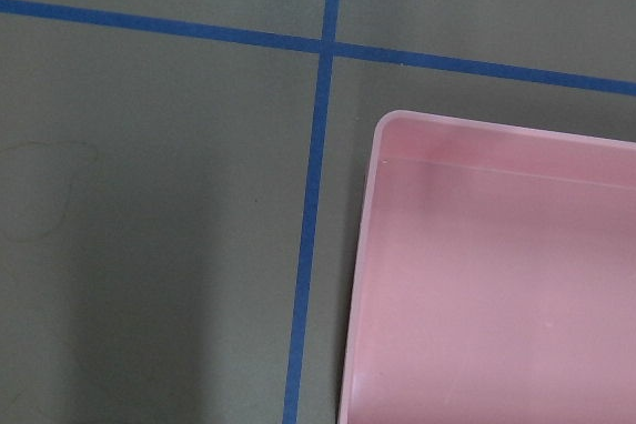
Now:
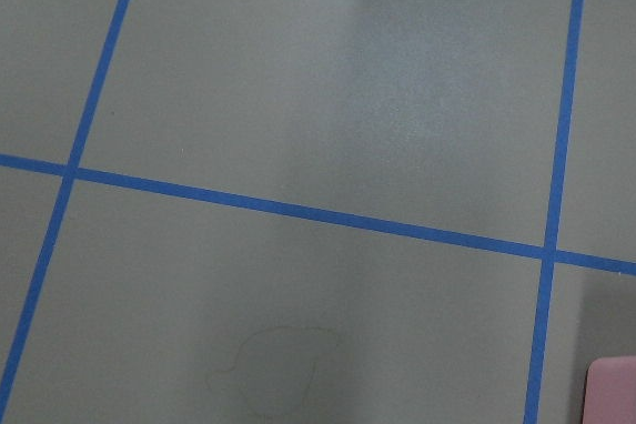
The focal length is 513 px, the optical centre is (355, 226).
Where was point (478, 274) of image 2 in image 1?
[250, 73]
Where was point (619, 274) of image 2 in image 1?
[401, 66]
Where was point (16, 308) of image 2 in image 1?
out of view
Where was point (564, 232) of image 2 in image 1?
[343, 22]
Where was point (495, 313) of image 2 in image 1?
[270, 114]
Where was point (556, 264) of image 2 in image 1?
[335, 58]
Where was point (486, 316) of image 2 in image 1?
[260, 118]
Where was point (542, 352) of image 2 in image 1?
[320, 152]
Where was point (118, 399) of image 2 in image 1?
out of view
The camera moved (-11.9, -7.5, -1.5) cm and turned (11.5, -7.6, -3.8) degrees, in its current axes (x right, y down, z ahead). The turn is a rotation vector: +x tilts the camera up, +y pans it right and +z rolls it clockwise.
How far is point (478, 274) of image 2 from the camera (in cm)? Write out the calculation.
Match in image 1: (250, 73)
Lens distortion: small
With the camera's turn undone = (250, 73) rotated by (-11.5, 7.6, 3.8) degrees = (329, 178)
Shift in x = 329 − 478 = -149 px
Pixels from centre = 329 − 355 = -26 px
Depth = (focal length × move right − pixels from centre × move ahead) ÷ shift = (513 × (-11.9) − (-26) × (-1.5)) ÷ (-149) = (-6104.7 − 39) ÷ (-149) = -6143.7 ÷ (-149) = 41.2 cm
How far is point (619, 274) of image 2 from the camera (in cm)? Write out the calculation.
Match in image 1: (401, 66)
Lens distortion: small
With the camera's turn undone = (401, 66) rotated by (-11.5, 7.6, 3.8) degrees = (475, 177)
Shift in x = 475 − 619 = -144 px
Pixels from centre = 475 − 355 = 120 px
Depth = (focal length × move right − pixels from centre × move ahead) ÷ shift = (513 × (-11.9) − 120 × (-1.5)) ÷ (-144) = (-6104.7 − (-180)) ÷ (-144) = -5924.7 ÷ (-144) = 41.1 cm
